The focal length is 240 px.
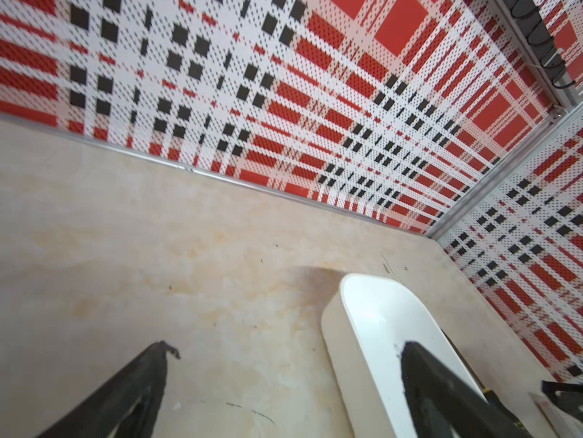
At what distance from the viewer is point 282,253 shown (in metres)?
0.404

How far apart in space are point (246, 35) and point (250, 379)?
42.2 cm

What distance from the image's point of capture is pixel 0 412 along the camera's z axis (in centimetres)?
15.1

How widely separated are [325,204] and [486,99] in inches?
16.25

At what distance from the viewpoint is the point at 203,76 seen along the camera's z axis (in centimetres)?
38.0

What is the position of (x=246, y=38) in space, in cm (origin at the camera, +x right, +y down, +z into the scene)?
(-6.8, -25.4, 36.4)

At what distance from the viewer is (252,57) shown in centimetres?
38.3

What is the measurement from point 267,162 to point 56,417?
1.437 ft

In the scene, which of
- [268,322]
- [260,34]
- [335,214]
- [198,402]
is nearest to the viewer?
[198,402]

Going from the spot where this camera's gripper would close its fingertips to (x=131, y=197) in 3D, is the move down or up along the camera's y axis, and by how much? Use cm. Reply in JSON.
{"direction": "up", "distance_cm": 7.8}

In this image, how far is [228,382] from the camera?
22.7 centimetres

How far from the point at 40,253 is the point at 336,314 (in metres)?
0.305

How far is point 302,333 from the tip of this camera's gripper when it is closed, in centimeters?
22.6

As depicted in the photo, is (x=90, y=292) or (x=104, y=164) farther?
(x=104, y=164)

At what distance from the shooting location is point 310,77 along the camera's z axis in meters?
0.424

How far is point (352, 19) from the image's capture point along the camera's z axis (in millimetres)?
386

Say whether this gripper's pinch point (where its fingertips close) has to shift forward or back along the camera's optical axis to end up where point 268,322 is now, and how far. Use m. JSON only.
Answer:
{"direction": "forward", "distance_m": 0.198}

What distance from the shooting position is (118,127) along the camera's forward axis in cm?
39.1

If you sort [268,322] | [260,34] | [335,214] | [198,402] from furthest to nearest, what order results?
[335,214] > [260,34] > [268,322] > [198,402]

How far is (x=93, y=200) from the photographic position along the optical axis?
0.295 m

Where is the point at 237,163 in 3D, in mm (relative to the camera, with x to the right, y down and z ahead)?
(-110, -106, 496)

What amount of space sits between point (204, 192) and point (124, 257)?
0.593ft

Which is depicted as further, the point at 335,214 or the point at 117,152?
the point at 335,214

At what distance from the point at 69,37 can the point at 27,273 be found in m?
0.297

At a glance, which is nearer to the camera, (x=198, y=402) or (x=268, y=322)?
(x=198, y=402)

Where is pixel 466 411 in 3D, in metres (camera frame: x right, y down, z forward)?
(0.044, 0.045, 0.063)

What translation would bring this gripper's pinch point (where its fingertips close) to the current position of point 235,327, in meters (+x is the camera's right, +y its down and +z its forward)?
(-0.057, 0.062, 0.173)
